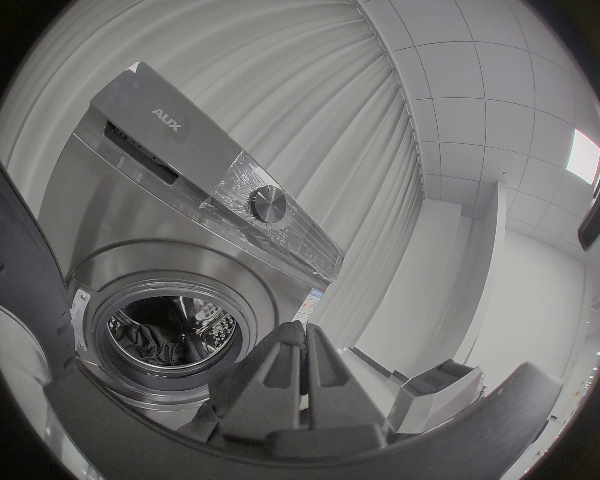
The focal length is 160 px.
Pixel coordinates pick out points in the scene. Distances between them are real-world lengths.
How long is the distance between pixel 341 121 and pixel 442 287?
2.484 metres

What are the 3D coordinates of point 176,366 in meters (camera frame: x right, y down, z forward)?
(-0.323, 0.334, 0.294)

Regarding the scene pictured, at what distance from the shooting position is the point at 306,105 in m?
0.698

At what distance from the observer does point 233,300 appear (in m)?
0.278

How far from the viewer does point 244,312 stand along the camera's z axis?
0.969 ft

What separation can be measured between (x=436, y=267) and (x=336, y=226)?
2.123m

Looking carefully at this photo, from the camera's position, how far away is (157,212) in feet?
0.527

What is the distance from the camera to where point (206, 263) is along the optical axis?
0.231 meters

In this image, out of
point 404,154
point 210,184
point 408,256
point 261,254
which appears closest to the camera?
point 210,184

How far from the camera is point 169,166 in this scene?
14.8 centimetres

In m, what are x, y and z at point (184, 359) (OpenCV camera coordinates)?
(-0.360, 0.377, 0.371)

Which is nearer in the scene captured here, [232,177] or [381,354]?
[232,177]

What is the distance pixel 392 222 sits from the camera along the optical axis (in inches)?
65.69

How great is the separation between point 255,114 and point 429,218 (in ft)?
9.984

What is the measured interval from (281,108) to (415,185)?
7.659ft

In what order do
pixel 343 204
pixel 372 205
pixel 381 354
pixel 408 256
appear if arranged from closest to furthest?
1. pixel 343 204
2. pixel 372 205
3. pixel 381 354
4. pixel 408 256

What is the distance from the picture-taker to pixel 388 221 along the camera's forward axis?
1.587 m

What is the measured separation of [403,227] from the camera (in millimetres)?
2012

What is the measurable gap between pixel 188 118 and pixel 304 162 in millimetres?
696

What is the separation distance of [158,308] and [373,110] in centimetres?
174.2

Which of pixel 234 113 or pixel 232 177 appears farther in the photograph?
pixel 234 113

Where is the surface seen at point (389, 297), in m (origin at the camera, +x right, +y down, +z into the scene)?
(1.383, 0.885, 2.215)

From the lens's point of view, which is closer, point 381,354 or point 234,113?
point 234,113
